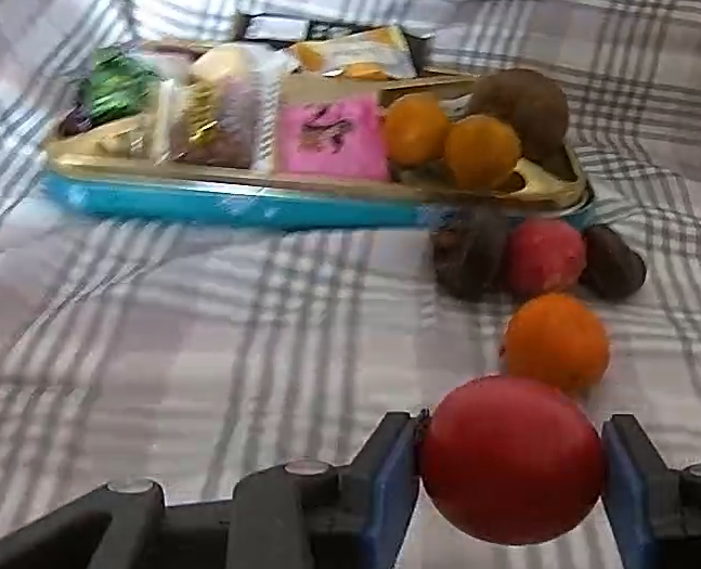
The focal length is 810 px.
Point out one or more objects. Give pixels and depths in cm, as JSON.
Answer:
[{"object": "smooth round red fruit", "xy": [510, 460], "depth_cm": 13.4}, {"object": "checked cloth", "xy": [74, 351], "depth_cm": 31.9}, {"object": "loose orange citrus", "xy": [555, 339], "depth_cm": 31.1}, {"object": "gold-rimmed blue tin tray", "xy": [290, 196], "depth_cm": 40.4}]

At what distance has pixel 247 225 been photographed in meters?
0.41

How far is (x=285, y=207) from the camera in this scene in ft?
1.33

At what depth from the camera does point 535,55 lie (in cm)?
57.4

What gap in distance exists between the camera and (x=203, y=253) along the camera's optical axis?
0.38 metres

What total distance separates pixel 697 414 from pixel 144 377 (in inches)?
8.93

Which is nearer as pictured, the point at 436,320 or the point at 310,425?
the point at 310,425

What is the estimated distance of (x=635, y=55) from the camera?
1.813 ft

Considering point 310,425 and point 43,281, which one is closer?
point 310,425

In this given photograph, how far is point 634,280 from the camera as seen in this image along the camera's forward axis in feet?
1.26

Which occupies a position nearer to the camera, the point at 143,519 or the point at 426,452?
the point at 143,519

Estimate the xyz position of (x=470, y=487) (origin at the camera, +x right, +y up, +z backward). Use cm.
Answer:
(2.0, -3.5, -13.6)

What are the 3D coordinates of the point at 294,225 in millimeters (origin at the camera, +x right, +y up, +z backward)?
(-29, 30, -413)

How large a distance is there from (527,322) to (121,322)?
0.560 feet

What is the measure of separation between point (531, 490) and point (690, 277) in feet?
1.05

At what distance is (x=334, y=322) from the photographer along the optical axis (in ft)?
1.15

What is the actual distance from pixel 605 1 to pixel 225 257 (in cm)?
35.2

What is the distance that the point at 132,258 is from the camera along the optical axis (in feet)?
1.24
